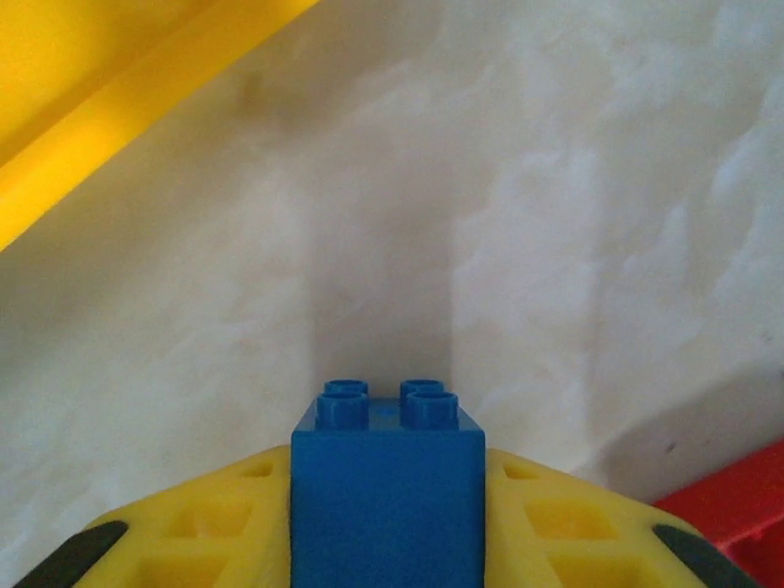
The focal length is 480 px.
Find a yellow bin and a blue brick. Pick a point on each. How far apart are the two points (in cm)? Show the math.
Yellow bin: pixel (91, 67), depth ≈ 7.7 cm
Blue brick: pixel (387, 495), depth ≈ 7.6 cm
Difference in the image plane ≈ 8.3 cm
Depth difference = 7.7 − 7.6 = 0.1 cm
Total distance = √(difference in the image plane² + depth difference²) = √(8.3² + 0.1²) = 8.3 cm
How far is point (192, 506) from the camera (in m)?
0.07
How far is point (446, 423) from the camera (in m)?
0.08
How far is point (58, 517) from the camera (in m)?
0.11
